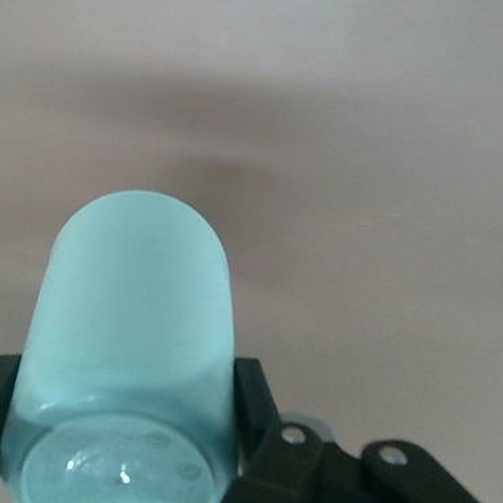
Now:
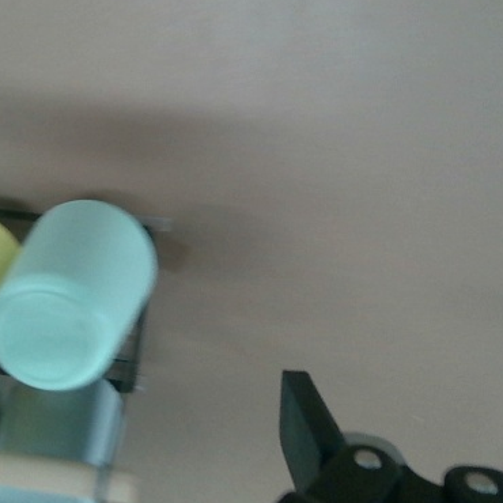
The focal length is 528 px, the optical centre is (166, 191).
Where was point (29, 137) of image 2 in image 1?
out of view
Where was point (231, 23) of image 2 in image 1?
out of view
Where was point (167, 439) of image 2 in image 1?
out of view
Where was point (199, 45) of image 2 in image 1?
out of view
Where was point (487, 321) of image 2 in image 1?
[258, 280]
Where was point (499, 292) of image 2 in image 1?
[266, 252]
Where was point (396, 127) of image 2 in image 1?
[146, 92]
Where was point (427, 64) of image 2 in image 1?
[168, 30]
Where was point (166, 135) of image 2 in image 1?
out of view
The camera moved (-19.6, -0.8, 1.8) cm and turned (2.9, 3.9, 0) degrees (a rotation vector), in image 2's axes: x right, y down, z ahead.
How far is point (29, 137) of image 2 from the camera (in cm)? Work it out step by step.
In image 1: out of view, so can't triangulate
Depth by eye ≈ 36.9 cm
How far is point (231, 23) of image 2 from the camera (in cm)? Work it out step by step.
In image 1: out of view, so can't triangulate
Depth by eye ≈ 34.5 cm
